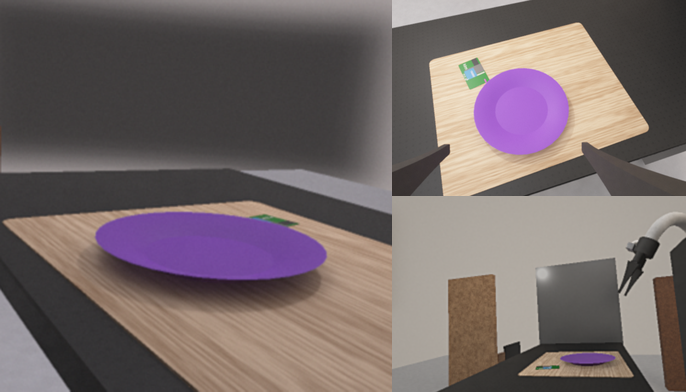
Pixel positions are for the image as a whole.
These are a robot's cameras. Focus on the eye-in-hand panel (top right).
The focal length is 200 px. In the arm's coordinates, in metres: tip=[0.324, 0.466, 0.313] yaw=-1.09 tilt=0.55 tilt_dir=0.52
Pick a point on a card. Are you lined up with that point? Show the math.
Card: at (474, 73)
Where the gripper would land: (527, 180)
Error right in the image ≈ -0.133 m
Error up in the image ≈ 0.252 m
Image right, in the arm's axes = (cos(yaw), sin(yaw)) = (cos(-1.09), sin(-1.09)) = (0.462, -0.887)
Image up, in the arm's axes = (-sin(yaw), cos(yaw)) = (0.887, 0.462)
Move = error right · image right + error up · image up = -0.133 · (0.462, -0.887) + 0.252 · (0.887, 0.462) = (0.162, 0.234) m
Goal = tip + move = (0.324, 0.466) + (0.162, 0.234) = (0.486, 0.700) m
Distance to move = √(0.162² + 0.234²) = 0.285 m
Lined up (within 0.02 m)? 0.285 ≥ 0.02, so no
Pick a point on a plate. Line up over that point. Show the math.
Plate: at (521, 111)
Where the gripper would land: (527, 180)
Error right in the image ≈ -0.011 m
Error up in the image ≈ 0.141 m
Image right, in the arm's axes = (cos(yaw), sin(yaw)) = (cos(-1.09), sin(-1.09)) = (0.462, -0.887)
Image up, in the arm's axes = (-sin(yaw), cos(yaw)) = (0.887, 0.462)
Move = error right · image right + error up · image up = -0.011 · (0.462, -0.887) + 0.141 · (0.887, 0.462) = (0.120, 0.075) m
Goal = tip + move = (0.324, 0.466) + (0.120, 0.075) = (0.444, 0.541) m
Distance to move = √(0.120² + 0.075²) = 0.142 m
Already lined up (within 0.02 m)? 0.142 ≥ 0.02, so no
